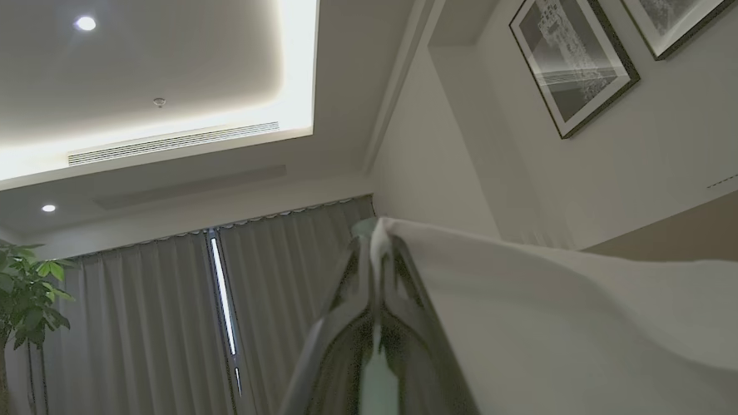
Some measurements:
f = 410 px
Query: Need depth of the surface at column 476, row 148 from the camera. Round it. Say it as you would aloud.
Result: one hundred ninety-five centimetres
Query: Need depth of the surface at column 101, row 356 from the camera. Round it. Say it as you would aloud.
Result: three hundred three centimetres
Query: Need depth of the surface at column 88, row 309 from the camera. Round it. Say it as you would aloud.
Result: three hundred thirteen centimetres
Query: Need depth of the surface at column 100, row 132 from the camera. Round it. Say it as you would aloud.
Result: two hundred sixty-five centimetres
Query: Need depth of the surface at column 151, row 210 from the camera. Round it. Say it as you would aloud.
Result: three hundred forty-four centimetres
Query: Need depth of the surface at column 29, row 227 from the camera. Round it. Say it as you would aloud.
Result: three hundred fourteen centimetres
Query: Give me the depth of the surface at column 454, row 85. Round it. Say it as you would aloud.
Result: two hundred seven centimetres
